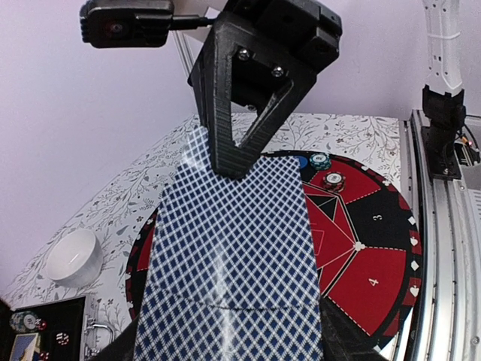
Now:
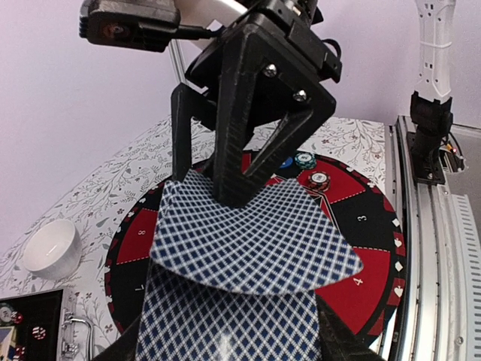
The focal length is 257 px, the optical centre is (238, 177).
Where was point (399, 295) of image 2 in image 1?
[415, 295]
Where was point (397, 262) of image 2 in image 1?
[413, 261]
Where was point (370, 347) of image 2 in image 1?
[385, 347]
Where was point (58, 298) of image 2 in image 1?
[81, 305]
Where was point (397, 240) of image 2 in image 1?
[413, 238]
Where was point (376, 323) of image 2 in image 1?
[392, 323]
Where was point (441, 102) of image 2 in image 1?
[452, 95]
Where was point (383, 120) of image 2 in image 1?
[398, 116]
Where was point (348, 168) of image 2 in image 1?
[363, 167]
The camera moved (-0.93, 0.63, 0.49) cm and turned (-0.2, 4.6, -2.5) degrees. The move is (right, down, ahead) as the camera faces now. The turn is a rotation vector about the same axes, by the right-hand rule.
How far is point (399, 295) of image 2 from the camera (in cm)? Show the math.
Same point in image 1: (415, 295)
Lens distortion: too large to triangulate
Depth ≈ 25.4 cm
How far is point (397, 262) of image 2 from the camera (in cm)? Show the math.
Same point in image 1: (413, 261)
Lens distortion: too large to triangulate
Depth ≈ 29.4 cm
